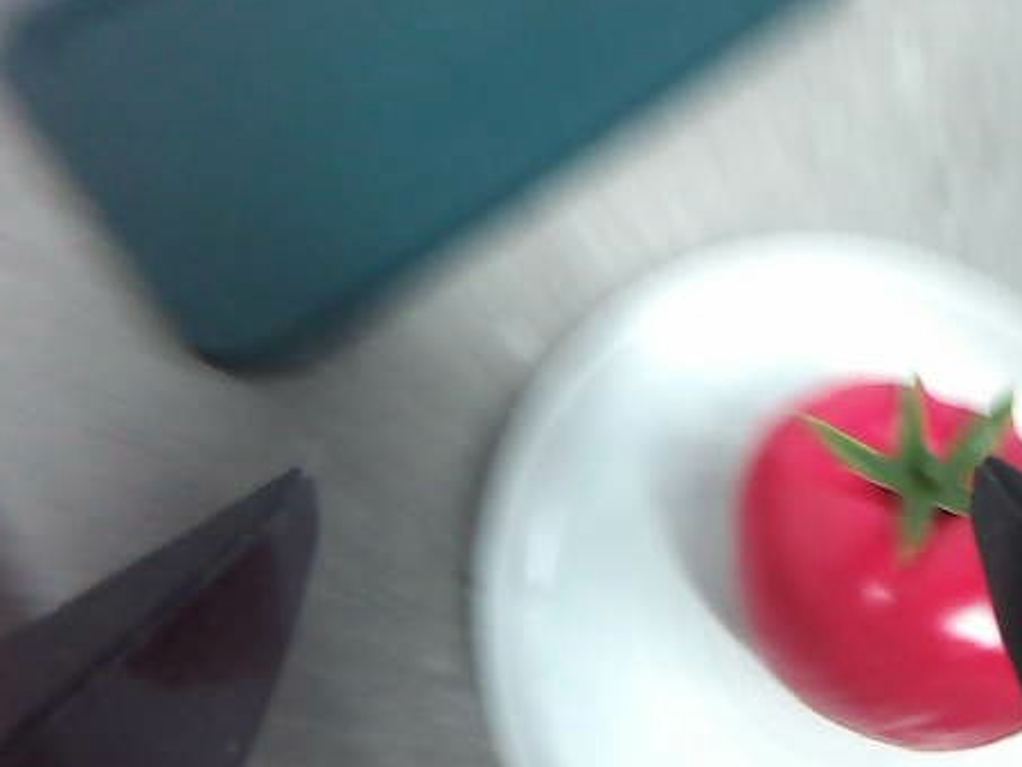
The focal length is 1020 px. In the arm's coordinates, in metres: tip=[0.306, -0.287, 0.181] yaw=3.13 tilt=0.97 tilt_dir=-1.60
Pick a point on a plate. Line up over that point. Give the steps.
Plate: at (623, 675)
Spot straight below the gripper: (635, 732)
Error right in the image ~ -0.003 m
Error up in the image ~ 0.012 m
Image right, in the arm's axes = (cos(yaw), sin(yaw)) = (cos(3.13), sin(3.13)) = (-1.000, 0.012)
Image up, in the arm's axes = (-sin(yaw), cos(yaw)) = (-0.012, -1.000)
Move = error right * image right + error up * image up = -0.003 * (-1.000, 0.012) + 0.012 * (-0.012, -1.000) = (0.003, -0.012) m
Target = tip + move = (0.306, -0.287) + (0.003, -0.012) = (0.309, -0.299) m
Distance to move = sqrt(0.003**2 + (-0.012)**2) = 0.012 m
Lined up already (within 0.02 m)? 0.012 < 0.02, so yes
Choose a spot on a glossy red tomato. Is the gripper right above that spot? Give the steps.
Glossy red tomato: at (874, 623)
Spot straight below the gripper: (635, 732)
Error right in the image ~ 0.048 m
Error up in the image ~ 0.011 m
Image right, in the arm's axes = (cos(yaw), sin(yaw)) = (cos(3.13), sin(3.13)) = (-1.000, 0.012)
Image up, in the arm's axes = (-sin(yaw), cos(yaw)) = (-0.012, -1.000)
Move = error right * image right + error up * image up = 0.048 * (-1.000, 0.012) + 0.011 * (-0.012, -1.000) = (-0.048, -0.010) m
Target = tip + move = (0.306, -0.287) + (-0.048, -0.010) = (0.258, -0.297) m
Distance to move = sqrt((-0.048)**2 + (-0.010)**2) = 0.049 m
Lined up (within 0.02 m)? 0.049 >= 0.02, so no
